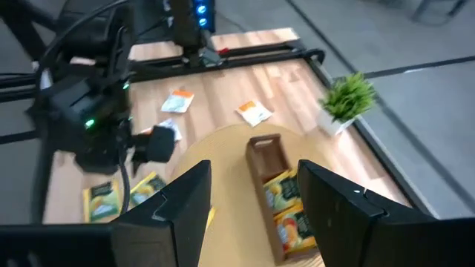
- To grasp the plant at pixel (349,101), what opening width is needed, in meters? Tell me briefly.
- Around 0.109 m across.
